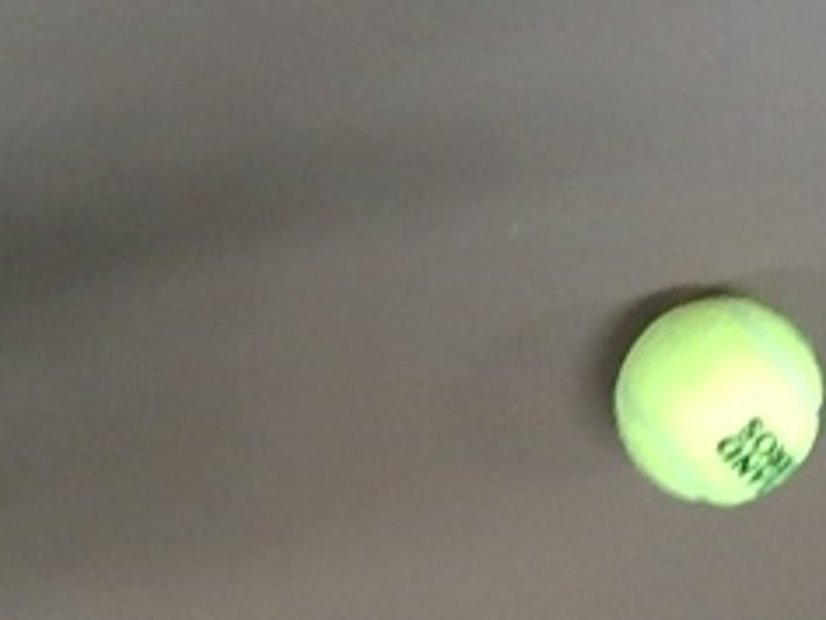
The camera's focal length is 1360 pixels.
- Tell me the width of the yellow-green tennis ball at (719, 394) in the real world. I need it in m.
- Somewhere near 0.066 metres.
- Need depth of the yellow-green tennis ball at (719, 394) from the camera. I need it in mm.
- Looks like 435 millimetres.
